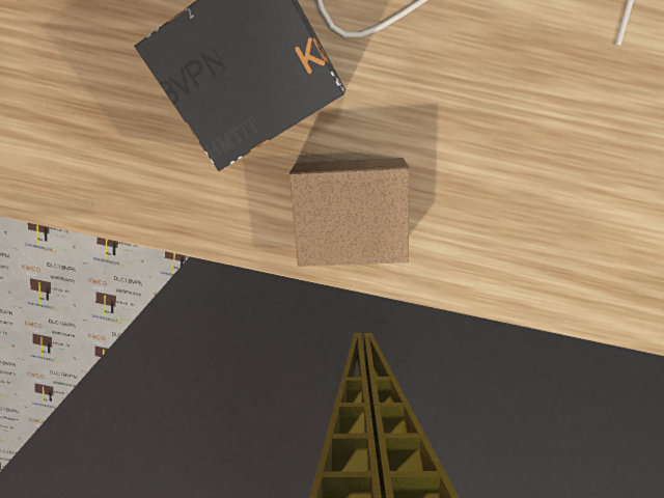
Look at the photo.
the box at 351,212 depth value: 261 millimeters
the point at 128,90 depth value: 273 millimeters
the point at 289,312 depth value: 824 millimeters
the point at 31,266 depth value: 1150 millimeters
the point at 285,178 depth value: 289 millimeters
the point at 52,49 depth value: 266 millimeters
